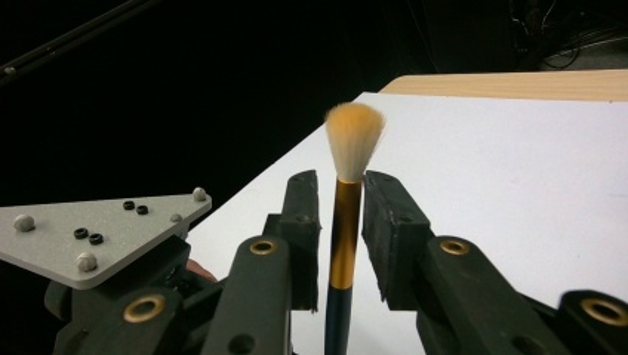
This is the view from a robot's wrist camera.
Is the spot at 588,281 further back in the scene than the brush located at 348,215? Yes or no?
Yes

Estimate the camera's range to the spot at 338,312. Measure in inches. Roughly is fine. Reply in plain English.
About 4 inches.

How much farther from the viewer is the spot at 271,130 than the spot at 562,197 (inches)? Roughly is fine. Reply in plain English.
by 39 inches

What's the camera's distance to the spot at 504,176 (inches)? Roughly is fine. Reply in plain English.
The spot at 504,176 sits about 13 inches away.

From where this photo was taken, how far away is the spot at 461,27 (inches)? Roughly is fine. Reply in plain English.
Approximately 57 inches.

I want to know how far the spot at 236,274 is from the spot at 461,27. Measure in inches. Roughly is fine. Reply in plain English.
Around 67 inches.

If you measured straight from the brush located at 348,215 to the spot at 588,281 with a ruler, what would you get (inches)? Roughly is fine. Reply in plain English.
~9 inches

